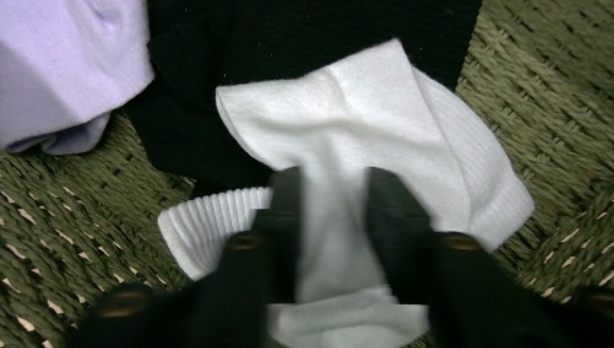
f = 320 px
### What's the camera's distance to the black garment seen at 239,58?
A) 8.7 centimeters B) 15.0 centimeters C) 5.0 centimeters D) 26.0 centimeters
B

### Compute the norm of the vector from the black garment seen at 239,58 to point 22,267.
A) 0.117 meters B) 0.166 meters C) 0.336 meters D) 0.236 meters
A

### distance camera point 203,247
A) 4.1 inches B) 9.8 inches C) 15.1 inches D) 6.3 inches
A

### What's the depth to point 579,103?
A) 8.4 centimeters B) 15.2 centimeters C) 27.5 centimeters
B

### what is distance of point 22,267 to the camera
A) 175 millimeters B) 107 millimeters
B

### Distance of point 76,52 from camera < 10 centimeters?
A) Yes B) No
B

